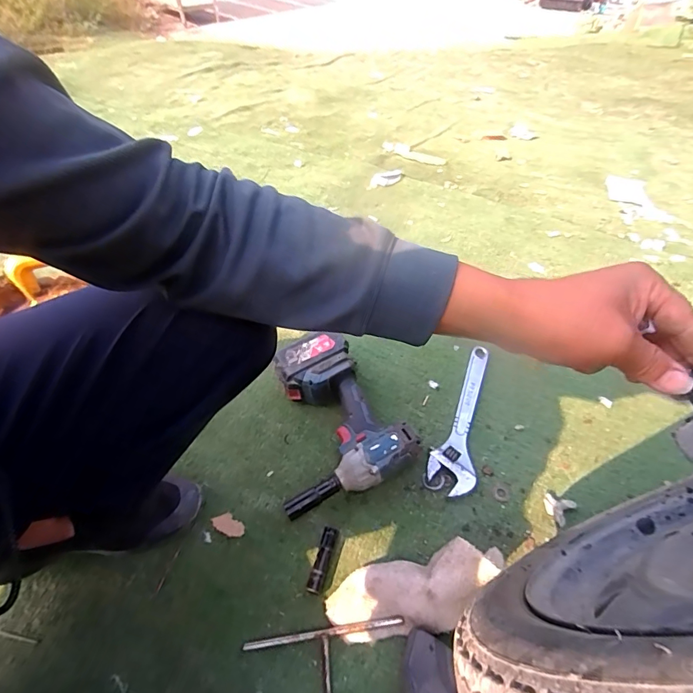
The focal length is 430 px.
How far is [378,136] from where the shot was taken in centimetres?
181.4

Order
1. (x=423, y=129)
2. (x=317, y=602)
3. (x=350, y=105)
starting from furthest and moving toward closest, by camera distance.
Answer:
(x=350, y=105) → (x=423, y=129) → (x=317, y=602)

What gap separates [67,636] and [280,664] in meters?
0.271

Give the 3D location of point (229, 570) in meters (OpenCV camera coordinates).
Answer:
(-0.149, 0.286, 0.544)

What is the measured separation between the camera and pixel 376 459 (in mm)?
582

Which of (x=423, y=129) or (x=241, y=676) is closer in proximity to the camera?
(x=241, y=676)

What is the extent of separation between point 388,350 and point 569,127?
1.807 meters

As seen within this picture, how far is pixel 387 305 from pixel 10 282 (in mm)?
534

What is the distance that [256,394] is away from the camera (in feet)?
2.423

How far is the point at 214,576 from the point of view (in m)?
0.538

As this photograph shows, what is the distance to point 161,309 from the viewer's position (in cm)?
34.4

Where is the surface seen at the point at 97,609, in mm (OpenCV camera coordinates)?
(-316, 334, 543)

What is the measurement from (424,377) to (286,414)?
0.805 ft

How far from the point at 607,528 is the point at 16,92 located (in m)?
0.535

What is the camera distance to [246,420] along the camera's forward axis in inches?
27.93

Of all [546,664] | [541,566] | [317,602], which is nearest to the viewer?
[546,664]

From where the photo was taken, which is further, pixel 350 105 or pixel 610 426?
pixel 350 105

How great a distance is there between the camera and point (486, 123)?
197.0 centimetres

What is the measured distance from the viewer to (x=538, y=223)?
46.18 inches

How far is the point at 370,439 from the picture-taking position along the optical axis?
60.4 centimetres

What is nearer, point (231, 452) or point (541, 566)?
point (541, 566)

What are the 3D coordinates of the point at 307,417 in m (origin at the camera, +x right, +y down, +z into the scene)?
(-0.063, 0.116, 0.698)

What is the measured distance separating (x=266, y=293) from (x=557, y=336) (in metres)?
0.204
